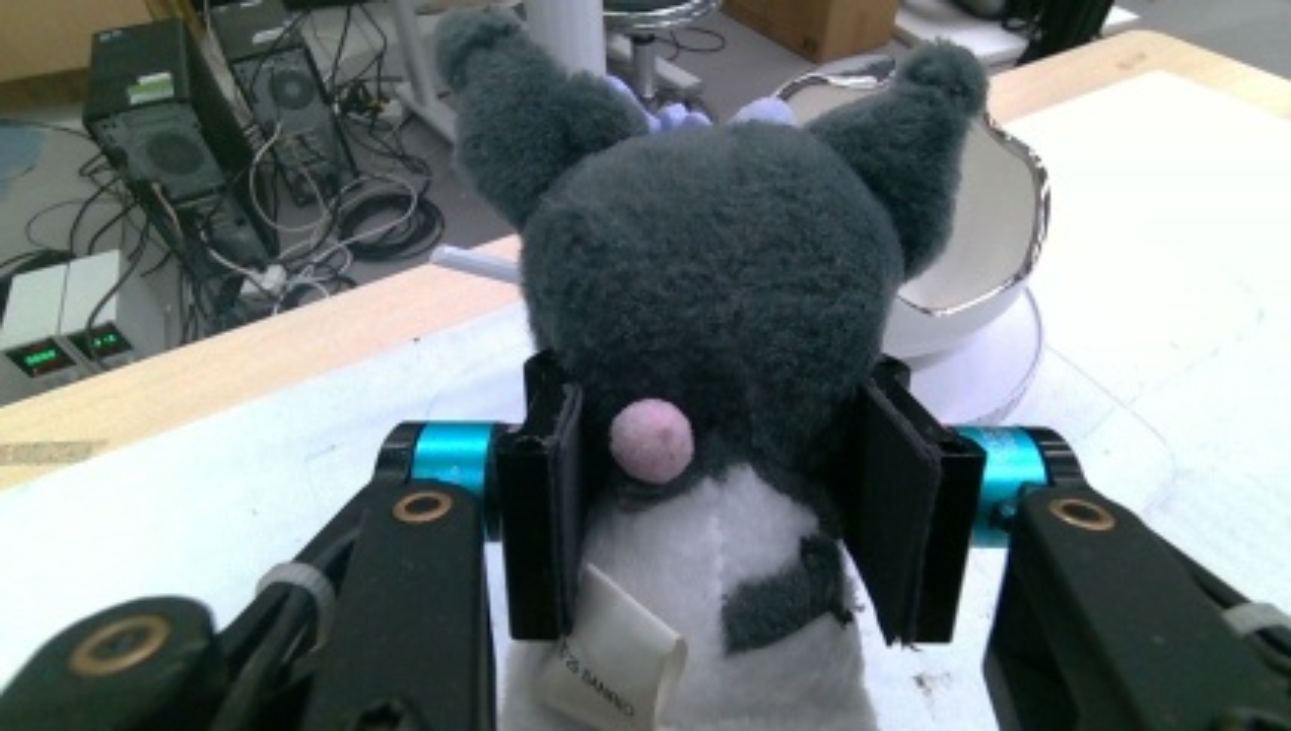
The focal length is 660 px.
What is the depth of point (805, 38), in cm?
192.0
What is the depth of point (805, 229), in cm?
8.1
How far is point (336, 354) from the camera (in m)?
0.348
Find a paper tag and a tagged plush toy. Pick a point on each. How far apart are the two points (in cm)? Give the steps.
Paper tag: at (610, 668), depth ≈ 7.7 cm
Tagged plush toy: at (729, 242), depth ≈ 8.1 cm
Difference in the image plane ≈ 5.2 cm
Depth difference = 8.1 - 7.7 = 0.4 cm
Distance = √(difference in the image plane² + depth difference²) = √(5.2² + 0.4²) = 5.2 cm
